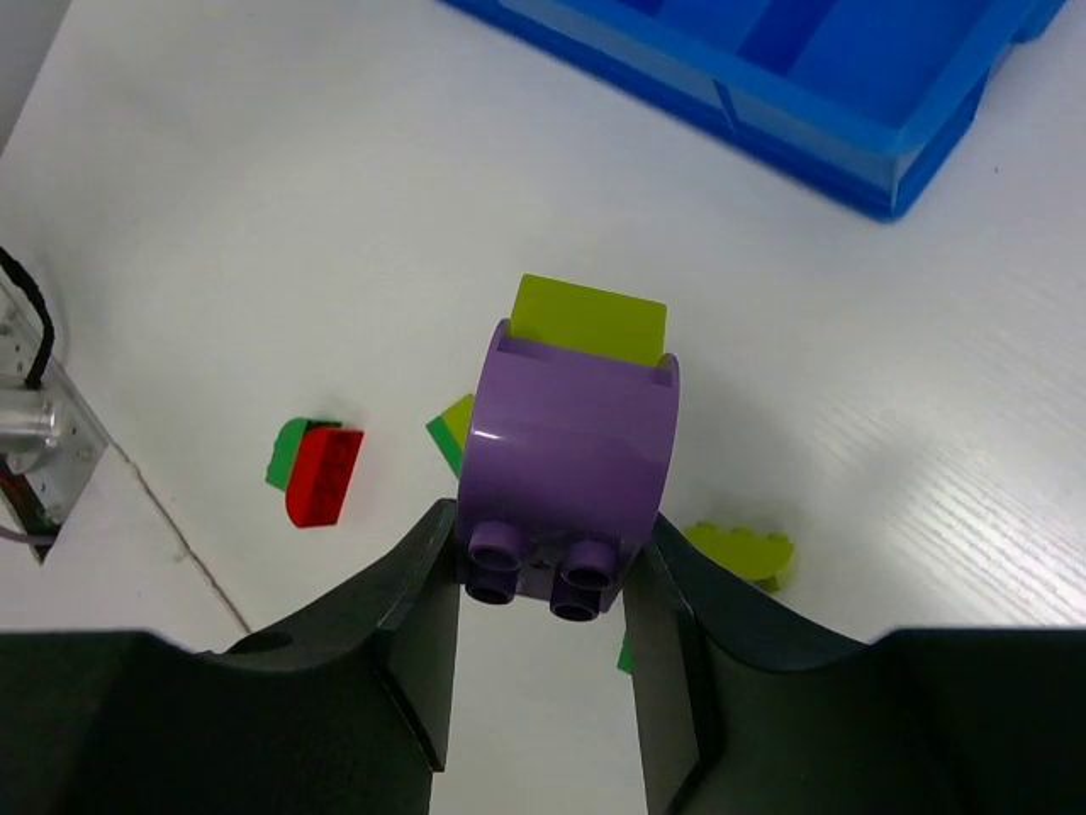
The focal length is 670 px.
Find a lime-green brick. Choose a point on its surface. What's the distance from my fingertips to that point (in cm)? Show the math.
Where the fingertips would meet: pixel (542, 512), depth ≈ 14.9 cm
Lime-green brick: pixel (567, 314), depth ≈ 13.4 cm
Ahead = object depth − fingertip depth = 13.4 − 14.9 = -1.5 cm
Right of the fingertips ≈ 0.5 cm
Down from the fingertips ≈ -4.2 cm
Straight-line distance = √(ahead² + right² + down²) = √((-1.5)² + 0.5² + (-4.2)²) = 4.5 cm
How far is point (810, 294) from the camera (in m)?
0.31
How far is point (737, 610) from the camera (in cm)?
8.3
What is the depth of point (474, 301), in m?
0.39
